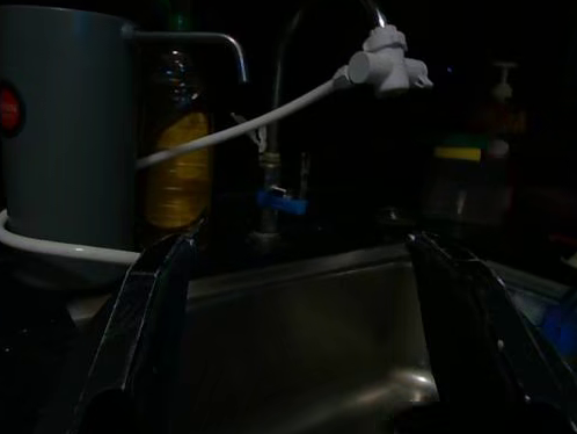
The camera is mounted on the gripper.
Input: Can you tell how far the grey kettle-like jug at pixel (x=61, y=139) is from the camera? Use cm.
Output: 38.2 cm
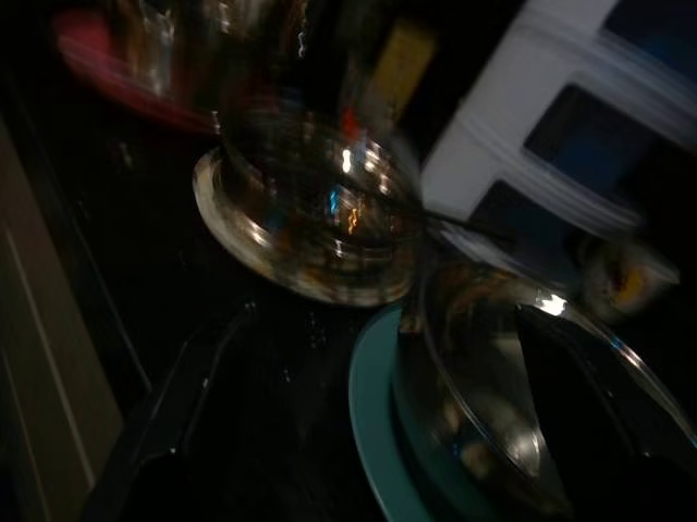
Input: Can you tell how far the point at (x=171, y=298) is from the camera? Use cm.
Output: 24.5 cm
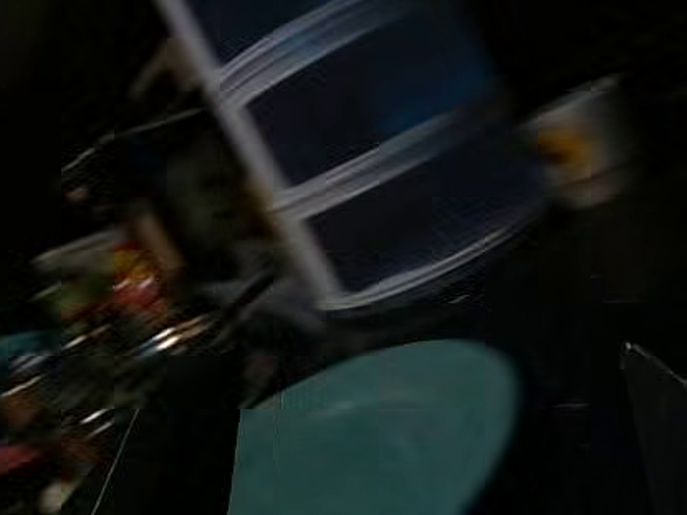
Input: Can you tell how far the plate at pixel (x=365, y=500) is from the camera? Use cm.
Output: 24.7 cm
